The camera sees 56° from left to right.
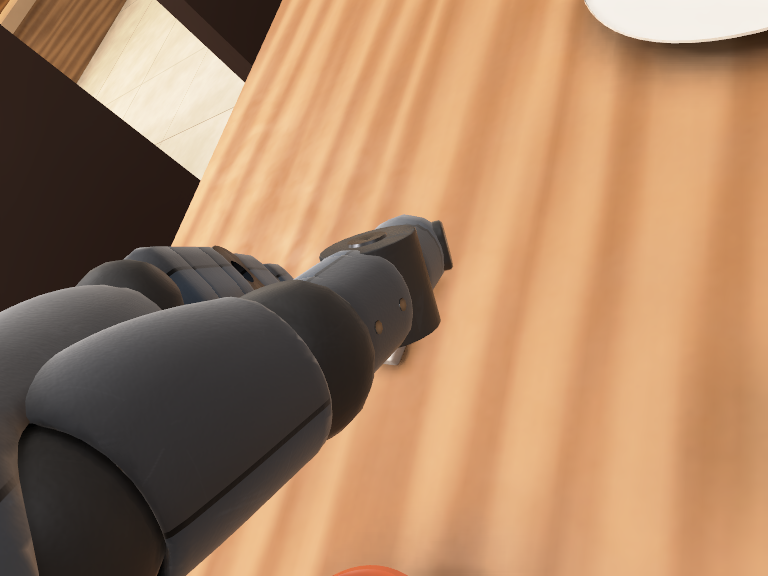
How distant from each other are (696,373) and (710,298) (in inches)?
1.34

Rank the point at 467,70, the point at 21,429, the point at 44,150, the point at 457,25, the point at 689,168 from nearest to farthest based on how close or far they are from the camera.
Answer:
the point at 21,429 < the point at 689,168 < the point at 467,70 < the point at 457,25 < the point at 44,150

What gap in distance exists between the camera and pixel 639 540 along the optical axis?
10.54 inches

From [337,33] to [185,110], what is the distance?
263.5cm

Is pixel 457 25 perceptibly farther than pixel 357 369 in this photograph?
Yes

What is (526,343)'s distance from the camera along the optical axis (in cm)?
34.8

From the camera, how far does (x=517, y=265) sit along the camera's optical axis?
37.9 cm

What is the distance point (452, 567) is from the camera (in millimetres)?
311

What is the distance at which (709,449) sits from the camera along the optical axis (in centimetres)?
26.9

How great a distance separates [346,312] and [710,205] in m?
0.274

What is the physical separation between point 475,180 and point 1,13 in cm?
518.1

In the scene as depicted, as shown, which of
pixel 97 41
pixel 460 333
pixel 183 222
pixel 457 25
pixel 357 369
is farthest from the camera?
pixel 97 41

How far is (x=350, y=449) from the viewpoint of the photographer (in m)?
0.385

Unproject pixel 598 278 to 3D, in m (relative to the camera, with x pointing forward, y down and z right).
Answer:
(0.341, -0.004, 0.101)

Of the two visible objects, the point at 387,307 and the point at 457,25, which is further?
the point at 457,25

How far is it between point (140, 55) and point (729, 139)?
4.241m

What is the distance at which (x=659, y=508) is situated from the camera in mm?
269

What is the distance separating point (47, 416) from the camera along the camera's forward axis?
69 millimetres

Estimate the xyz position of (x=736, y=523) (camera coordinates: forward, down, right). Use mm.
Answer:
(250, 81, 121)

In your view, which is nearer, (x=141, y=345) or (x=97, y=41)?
(x=141, y=345)

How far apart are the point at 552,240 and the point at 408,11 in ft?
1.054

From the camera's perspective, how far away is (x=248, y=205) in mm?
608

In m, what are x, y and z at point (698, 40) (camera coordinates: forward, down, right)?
(0.354, -0.121, 0.153)
